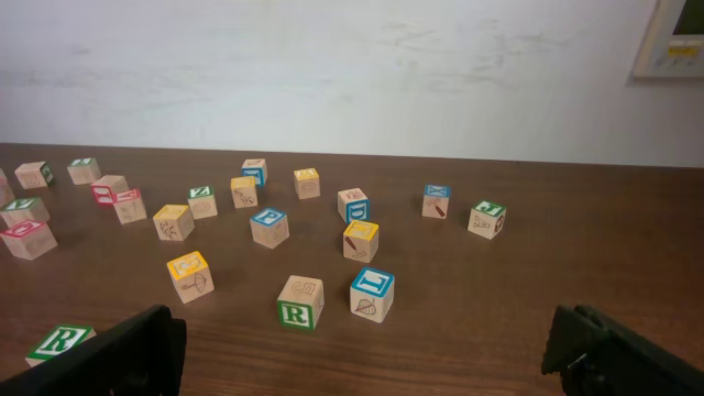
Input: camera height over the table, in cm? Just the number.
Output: 24.7
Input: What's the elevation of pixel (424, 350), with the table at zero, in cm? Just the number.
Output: 0.0
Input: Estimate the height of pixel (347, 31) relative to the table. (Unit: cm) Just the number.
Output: 20.1
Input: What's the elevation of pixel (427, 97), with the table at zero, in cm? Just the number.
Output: 10.3
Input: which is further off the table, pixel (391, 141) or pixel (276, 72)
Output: pixel (276, 72)
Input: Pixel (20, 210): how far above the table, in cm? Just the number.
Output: 2.7
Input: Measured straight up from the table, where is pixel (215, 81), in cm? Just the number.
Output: 12.5
